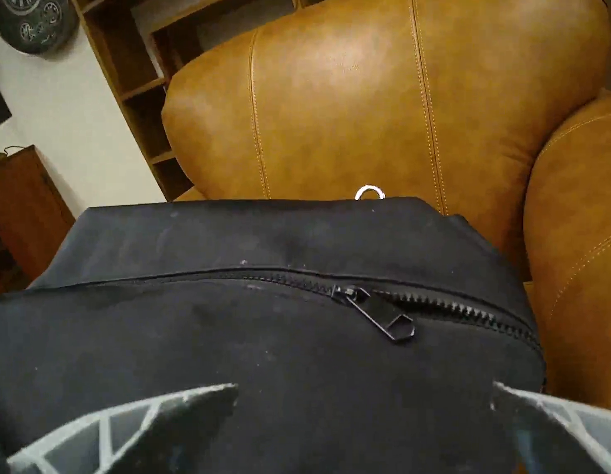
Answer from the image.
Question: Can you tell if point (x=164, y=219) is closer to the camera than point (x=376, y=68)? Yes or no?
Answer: yes

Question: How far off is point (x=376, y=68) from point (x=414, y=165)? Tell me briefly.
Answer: About 6.2 in apart.

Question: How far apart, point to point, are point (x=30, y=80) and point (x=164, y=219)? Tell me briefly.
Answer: ~98.9 in

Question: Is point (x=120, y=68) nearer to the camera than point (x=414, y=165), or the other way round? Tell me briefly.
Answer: Point (x=414, y=165) is nearer.

